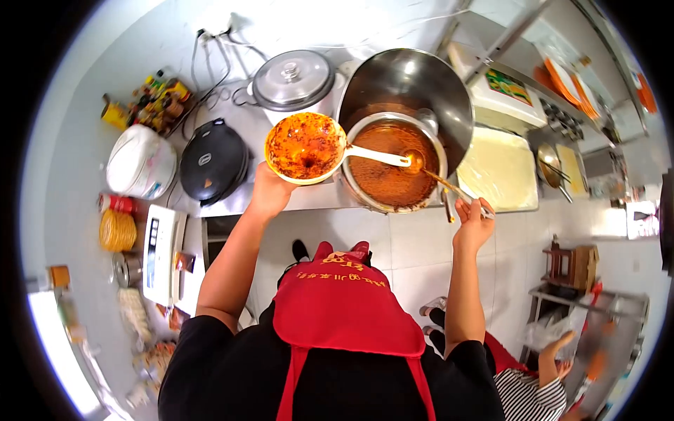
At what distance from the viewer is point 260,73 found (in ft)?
1.683

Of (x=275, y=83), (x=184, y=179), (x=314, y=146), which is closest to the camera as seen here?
(x=314, y=146)

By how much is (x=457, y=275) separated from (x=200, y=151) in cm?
85.0

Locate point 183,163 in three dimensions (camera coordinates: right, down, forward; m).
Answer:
(-0.604, -0.213, 0.595)

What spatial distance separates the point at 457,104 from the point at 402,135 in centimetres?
24.6

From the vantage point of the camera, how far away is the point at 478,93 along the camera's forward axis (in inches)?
20.82

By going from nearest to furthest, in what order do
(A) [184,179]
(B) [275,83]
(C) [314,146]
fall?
(C) [314,146] → (B) [275,83] → (A) [184,179]

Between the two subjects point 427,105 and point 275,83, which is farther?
point 427,105

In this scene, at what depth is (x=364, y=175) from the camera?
55.3 centimetres

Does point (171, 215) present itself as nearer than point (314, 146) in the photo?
No

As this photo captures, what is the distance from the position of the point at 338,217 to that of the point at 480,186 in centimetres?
96.0

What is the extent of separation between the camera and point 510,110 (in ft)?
1.758

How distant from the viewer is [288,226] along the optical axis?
1423mm

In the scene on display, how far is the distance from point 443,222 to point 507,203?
96.1 cm

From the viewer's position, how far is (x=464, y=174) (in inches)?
27.47

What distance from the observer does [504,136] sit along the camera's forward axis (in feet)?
2.365

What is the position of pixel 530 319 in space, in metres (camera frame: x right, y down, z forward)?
(2.097, 1.134, 1.624)

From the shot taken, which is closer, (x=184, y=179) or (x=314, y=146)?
(x=314, y=146)

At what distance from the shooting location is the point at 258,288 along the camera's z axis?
138.1 centimetres

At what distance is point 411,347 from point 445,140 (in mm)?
662

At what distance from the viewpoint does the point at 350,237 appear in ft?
4.753

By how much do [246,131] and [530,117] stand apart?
115.0cm

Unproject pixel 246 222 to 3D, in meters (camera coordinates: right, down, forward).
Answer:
(-0.169, 0.001, 0.329)
